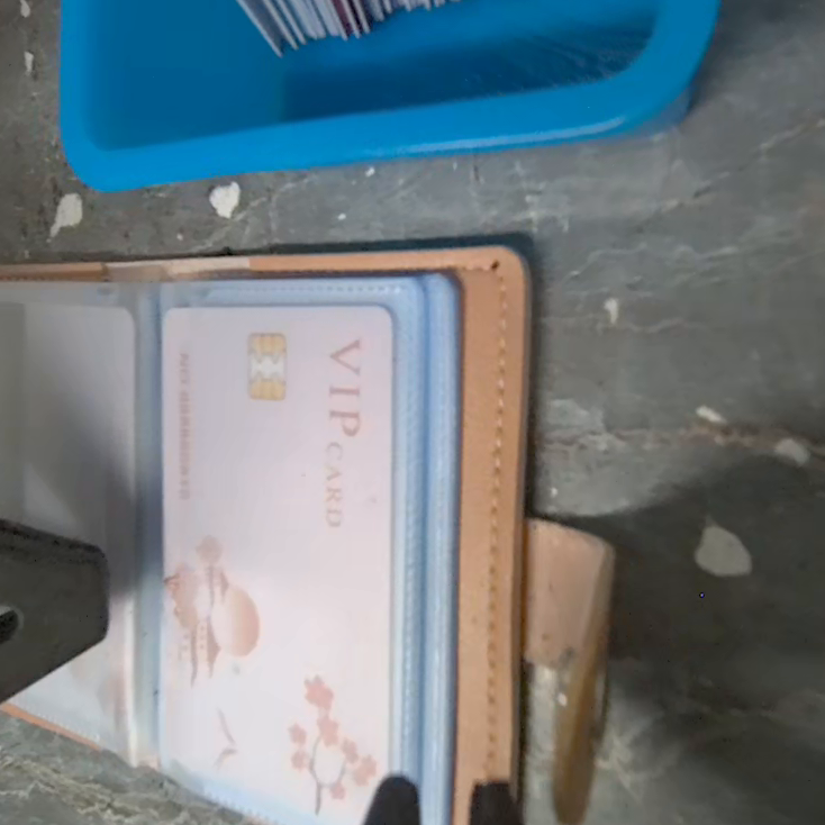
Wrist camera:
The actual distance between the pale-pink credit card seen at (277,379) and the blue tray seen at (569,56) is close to 72 mm.
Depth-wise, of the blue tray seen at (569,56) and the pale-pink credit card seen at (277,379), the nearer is the blue tray.
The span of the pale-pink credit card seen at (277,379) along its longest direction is 89 mm.
